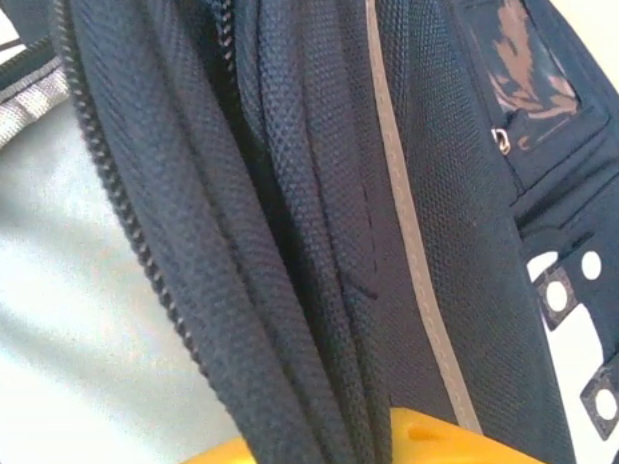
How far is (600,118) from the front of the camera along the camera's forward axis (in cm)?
30.0

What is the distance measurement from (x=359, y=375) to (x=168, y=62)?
0.146 feet

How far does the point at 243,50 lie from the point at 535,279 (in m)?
0.215

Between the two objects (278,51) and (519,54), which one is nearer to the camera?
(278,51)

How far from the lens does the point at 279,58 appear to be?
0.071m

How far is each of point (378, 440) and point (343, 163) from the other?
38mm

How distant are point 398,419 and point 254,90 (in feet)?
0.177

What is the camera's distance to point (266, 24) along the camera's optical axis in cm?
7.2

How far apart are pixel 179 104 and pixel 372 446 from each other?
48mm

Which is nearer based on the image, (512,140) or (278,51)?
(278,51)

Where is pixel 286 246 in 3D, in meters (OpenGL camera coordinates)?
(-0.003, -0.002, -0.068)

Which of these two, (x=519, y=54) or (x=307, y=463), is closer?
(x=307, y=463)

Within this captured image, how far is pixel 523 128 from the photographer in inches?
10.70

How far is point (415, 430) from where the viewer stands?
7.9 centimetres

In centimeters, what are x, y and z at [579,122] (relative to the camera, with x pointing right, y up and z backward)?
(15.5, 6.3, -29.3)

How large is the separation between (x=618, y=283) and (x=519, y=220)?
0.067 m

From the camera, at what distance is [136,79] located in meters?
0.060

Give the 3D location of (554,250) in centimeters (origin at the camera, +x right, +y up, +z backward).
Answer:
(12.3, -0.9, -25.5)

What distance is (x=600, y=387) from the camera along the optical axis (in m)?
0.244

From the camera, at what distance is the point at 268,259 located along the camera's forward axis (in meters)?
0.062

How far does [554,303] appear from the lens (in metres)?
0.246
